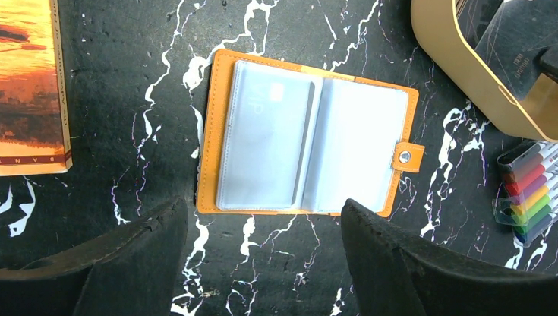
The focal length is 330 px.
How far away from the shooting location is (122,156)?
0.631 feet

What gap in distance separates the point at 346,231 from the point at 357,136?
0.112 m

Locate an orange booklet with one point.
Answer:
(4,72)

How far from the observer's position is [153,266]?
10.4 cm

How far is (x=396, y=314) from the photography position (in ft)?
0.281

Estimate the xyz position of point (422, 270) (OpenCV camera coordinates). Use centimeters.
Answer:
(3.2, 2.5, 7.3)

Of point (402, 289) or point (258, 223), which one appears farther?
point (258, 223)

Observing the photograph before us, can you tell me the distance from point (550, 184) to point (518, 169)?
0.057m

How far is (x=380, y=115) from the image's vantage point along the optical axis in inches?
9.43

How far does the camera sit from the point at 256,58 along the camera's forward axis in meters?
0.205

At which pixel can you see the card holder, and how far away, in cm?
(309, 140), 22.5 cm

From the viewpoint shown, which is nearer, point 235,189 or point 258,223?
point 235,189

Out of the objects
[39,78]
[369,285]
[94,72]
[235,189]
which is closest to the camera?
[369,285]

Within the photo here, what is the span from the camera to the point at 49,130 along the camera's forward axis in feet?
0.523

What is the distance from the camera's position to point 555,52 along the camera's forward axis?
23.7 centimetres

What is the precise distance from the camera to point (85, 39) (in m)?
0.174

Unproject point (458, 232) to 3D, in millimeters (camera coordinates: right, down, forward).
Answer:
(172, 71, 317)

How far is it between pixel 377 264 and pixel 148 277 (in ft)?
0.232

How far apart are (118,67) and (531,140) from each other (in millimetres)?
360
